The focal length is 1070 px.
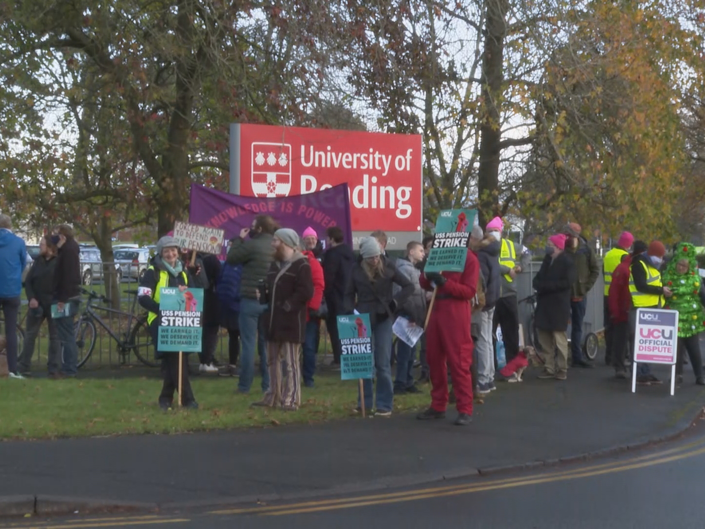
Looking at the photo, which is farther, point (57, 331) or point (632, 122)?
point (632, 122)

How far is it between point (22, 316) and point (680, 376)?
30.3ft

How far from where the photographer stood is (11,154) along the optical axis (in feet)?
65.0

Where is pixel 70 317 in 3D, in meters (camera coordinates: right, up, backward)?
(-3.53, -0.66, -13.38)

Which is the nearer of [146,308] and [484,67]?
[146,308]

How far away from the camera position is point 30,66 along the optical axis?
17.9 meters

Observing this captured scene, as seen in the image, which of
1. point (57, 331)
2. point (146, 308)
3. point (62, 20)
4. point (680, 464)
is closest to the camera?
point (680, 464)

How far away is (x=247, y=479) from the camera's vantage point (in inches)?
310

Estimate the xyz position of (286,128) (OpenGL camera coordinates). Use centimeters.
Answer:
(-89, 184, -1440)

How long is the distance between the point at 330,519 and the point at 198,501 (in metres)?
1.00

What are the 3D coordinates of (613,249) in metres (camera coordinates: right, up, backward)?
(3.97, 0.23, -16.17)

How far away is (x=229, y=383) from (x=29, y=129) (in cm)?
941

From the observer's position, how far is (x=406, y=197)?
599 inches

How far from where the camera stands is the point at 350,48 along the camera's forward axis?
15.0 m

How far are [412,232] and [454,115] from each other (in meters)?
5.23

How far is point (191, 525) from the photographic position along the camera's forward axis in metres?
6.71

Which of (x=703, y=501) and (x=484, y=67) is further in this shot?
(x=484, y=67)

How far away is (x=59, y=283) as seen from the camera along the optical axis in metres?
13.3

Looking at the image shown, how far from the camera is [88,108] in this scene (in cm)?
2034

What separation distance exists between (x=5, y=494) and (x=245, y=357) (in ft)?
16.3

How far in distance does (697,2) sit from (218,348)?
40.2 ft

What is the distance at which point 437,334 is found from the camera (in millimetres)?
10552

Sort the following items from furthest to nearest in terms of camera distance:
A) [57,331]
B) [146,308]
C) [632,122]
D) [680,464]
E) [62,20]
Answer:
[632,122], [62,20], [57,331], [146,308], [680,464]
